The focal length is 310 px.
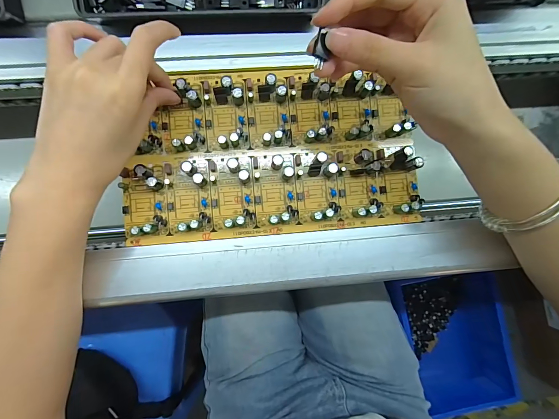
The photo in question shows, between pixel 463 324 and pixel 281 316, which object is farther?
pixel 463 324

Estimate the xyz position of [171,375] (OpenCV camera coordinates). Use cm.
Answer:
(-18.9, 29.0, 53.9)

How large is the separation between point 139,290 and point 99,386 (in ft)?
1.103

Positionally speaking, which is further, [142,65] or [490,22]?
[490,22]

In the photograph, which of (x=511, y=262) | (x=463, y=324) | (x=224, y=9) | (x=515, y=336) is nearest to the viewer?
(x=224, y=9)

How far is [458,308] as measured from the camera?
3.509 feet

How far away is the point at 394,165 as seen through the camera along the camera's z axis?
0.282 m

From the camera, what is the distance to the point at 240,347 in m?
0.428

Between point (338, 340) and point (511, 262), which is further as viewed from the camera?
point (338, 340)

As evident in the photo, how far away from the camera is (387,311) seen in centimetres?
47.6

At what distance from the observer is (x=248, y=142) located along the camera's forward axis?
28.0 cm

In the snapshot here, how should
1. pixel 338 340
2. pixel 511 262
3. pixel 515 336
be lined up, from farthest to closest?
1. pixel 515 336
2. pixel 338 340
3. pixel 511 262

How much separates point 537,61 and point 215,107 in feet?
1.043

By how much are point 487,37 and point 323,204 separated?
0.222m

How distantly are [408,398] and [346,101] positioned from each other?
423 millimetres

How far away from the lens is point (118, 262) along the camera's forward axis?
0.263 metres

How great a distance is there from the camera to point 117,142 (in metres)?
0.207

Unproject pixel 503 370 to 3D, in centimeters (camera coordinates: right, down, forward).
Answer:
(71.2, 51.0, 97.9)

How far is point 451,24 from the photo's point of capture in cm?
16.7

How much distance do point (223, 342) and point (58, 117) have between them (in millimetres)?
346

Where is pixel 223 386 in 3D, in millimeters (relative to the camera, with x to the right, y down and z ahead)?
(-77, 244, 424)

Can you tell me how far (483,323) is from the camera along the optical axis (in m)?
1.009

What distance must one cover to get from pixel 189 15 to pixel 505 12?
0.290 metres
